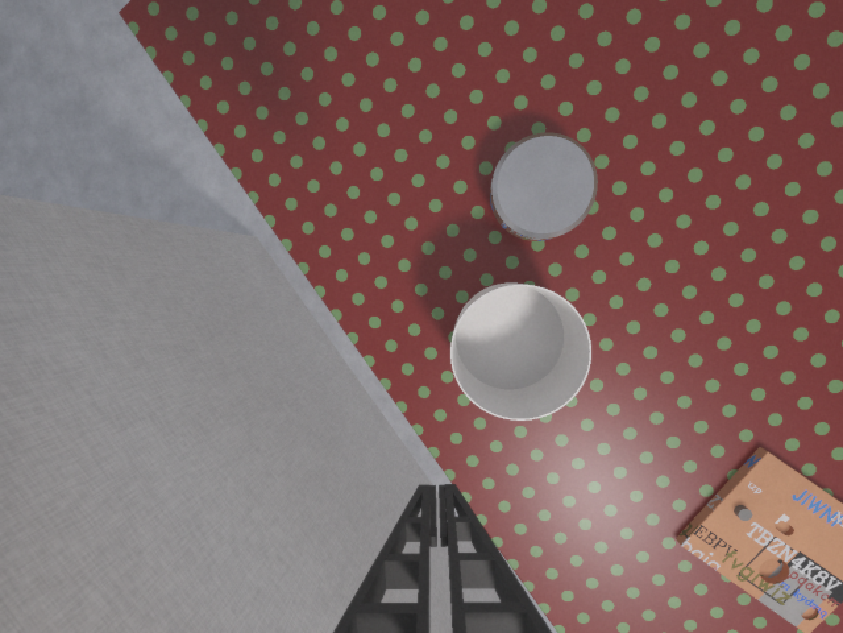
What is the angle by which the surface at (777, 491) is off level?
0°.
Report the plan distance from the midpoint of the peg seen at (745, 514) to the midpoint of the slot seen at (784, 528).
4.0 cm.
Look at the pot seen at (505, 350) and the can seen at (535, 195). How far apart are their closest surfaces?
3.9 cm.
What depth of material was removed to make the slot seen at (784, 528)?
0.5 cm.
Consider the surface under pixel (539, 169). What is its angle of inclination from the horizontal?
0°.
